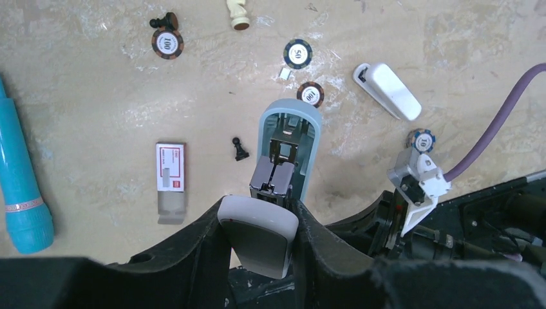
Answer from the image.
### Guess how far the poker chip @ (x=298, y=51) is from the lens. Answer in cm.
38.0 centimeters

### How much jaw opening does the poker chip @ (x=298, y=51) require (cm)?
4.0 centimeters

